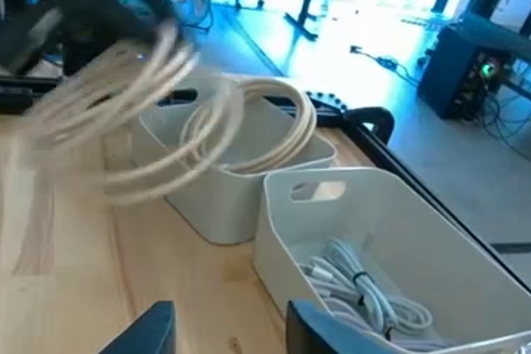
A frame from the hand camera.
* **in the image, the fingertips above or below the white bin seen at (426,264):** below
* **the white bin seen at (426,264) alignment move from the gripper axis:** right: 183mm, down: 102mm
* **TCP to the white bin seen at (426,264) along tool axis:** 275mm
